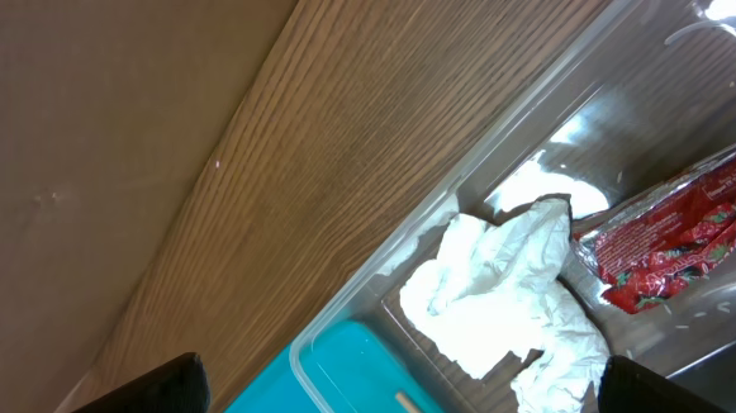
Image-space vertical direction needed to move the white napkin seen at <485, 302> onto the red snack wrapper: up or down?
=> Up
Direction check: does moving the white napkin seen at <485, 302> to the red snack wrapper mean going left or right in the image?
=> Right
